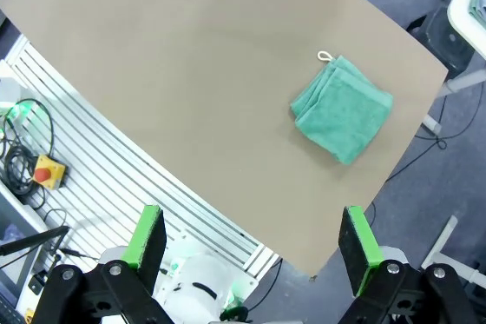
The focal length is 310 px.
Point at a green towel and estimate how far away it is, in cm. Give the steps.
Pixel: (341, 109)
Edges: (309, 84), (373, 135)
Size in the image = √((373 - 309)² + (135 - 84)²) = 82 px
True size ≈ 17.3 cm
Depth = focal length × true size / size in the image = 310 × 17.3 / 82 = 65.4 cm
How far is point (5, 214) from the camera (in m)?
0.688
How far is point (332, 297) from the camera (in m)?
1.468
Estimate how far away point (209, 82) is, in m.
0.667
